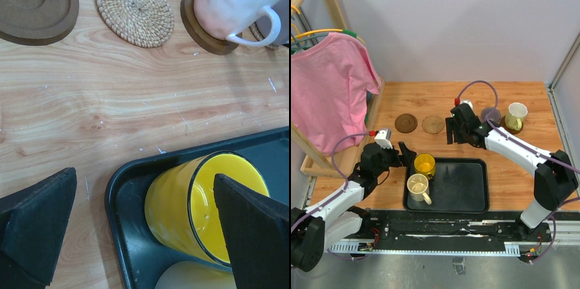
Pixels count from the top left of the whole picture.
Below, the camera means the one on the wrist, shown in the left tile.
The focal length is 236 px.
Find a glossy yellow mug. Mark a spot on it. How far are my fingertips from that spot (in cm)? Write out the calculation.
Where the fingertips would meet: pixel (144, 175), depth ≈ 14.9 cm
Glossy yellow mug: pixel (186, 208), depth ≈ 17.1 cm
Ahead = object depth − fingertip depth = 17.1 − 14.9 = 2.2 cm
Right of the fingertips ≈ 3.1 cm
Down from the fingertips ≈ 2.6 cm
Distance = √(ahead² + right² + down²) = √(2.2² + 3.1² + 2.6²) = 4.6 cm
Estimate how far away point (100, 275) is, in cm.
20.9
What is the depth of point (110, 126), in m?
0.248
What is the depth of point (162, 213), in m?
0.205
